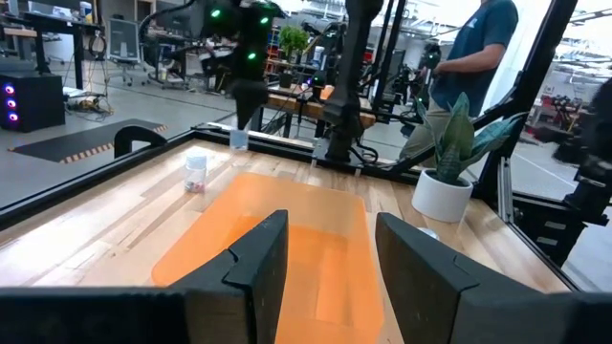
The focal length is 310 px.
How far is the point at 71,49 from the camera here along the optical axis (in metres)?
3.74

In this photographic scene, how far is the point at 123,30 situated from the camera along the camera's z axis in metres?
4.24

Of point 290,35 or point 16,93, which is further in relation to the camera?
point 16,93

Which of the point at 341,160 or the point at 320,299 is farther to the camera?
the point at 341,160

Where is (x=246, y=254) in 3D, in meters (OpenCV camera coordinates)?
(-0.015, 0.019, 0.074)

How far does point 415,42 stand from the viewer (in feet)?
12.14

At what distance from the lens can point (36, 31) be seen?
313.0 centimetres

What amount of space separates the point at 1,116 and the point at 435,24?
4.42 meters

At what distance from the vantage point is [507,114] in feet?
2.11

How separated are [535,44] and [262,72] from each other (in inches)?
21.15

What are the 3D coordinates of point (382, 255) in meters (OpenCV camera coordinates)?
(0.023, 0.025, 0.095)

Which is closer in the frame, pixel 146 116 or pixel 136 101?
pixel 146 116

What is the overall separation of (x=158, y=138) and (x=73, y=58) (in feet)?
14.07

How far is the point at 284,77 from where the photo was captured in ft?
6.48

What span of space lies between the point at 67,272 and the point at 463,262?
0.38 meters

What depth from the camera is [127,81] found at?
4.72 metres

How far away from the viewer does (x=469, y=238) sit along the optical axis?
54.4 cm
